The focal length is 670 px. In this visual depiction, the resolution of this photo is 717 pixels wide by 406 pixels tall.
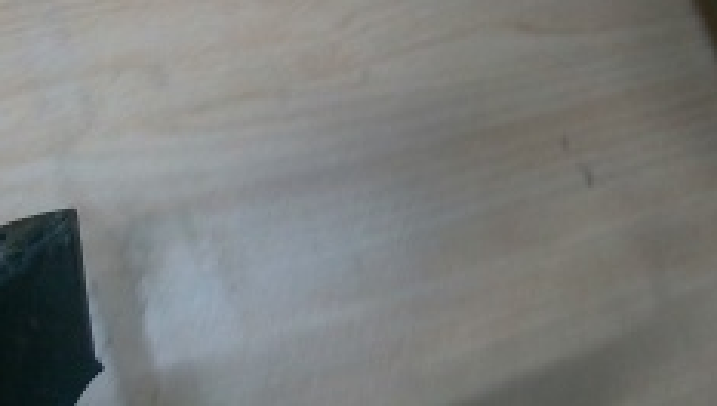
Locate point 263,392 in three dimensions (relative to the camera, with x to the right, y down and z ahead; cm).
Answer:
(-1.6, 3.3, 11.4)

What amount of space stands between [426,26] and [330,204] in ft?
0.164

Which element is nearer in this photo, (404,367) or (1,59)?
(404,367)

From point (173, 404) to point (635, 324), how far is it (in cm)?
8.4

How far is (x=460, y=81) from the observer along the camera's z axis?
0.478ft

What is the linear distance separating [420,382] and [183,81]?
78mm

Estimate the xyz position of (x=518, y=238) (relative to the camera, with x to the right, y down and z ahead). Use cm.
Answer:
(3.1, 0.7, 13.0)

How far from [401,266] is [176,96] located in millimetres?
59

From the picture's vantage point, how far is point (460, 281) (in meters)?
0.125

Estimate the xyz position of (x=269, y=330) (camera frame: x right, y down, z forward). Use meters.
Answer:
(-0.016, 0.023, 0.119)

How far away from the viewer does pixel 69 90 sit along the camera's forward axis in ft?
0.454

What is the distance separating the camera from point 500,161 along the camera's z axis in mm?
137

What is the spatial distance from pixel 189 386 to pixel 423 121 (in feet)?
0.229

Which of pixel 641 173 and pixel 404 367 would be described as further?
pixel 641 173

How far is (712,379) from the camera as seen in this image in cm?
12.0

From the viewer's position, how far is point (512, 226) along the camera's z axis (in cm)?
13.1

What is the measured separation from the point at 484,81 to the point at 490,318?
5.3cm

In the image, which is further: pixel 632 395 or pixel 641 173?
pixel 641 173

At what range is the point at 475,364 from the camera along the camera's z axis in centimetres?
11.8

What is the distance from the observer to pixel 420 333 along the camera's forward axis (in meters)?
0.120

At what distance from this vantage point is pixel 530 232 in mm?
131
